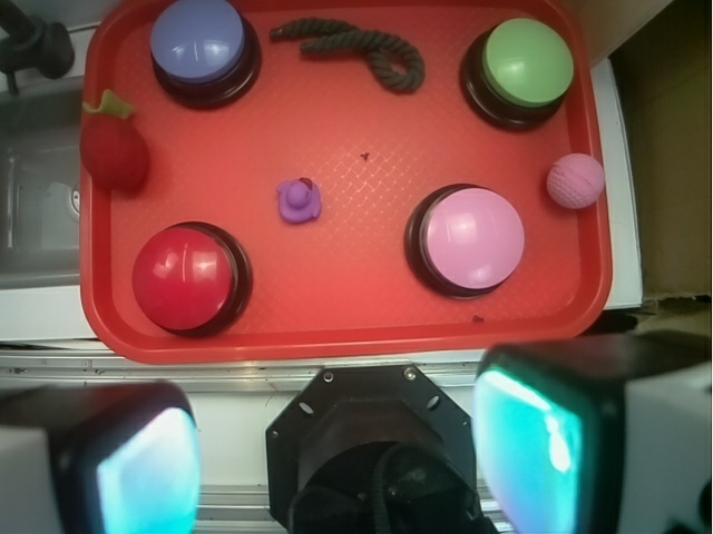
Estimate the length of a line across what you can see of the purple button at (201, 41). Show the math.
Physical size ≈ 7.1 cm
Edge pixels: (150, 41), (244, 41)
Apparent size = 244 - 150 = 94 px
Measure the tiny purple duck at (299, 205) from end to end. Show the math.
Physical size ≈ 3.2 cm
Edge pixels: (297, 179), (301, 222)
Apparent size = √((301 - 297)² + (222 - 179)²) = 43 px
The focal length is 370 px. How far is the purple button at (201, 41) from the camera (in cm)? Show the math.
Depth = focal length × physical size / apparent size = 370 × 7.1 / 94 = 27.9 cm
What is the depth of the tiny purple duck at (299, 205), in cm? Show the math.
Depth = focal length × physical size / apparent size = 370 × 3.2 / 43 = 27.5 cm
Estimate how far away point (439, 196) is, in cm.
27.0
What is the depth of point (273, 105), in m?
0.296
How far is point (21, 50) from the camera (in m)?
0.262
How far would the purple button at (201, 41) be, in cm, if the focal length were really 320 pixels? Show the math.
Depth = focal length × physical size / apparent size = 320 × 7.1 / 94 = 24.2 cm
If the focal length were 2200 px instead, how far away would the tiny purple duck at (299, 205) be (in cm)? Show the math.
Depth = focal length × physical size / apparent size = 2200 × 3.2 / 43 = 163.7 cm
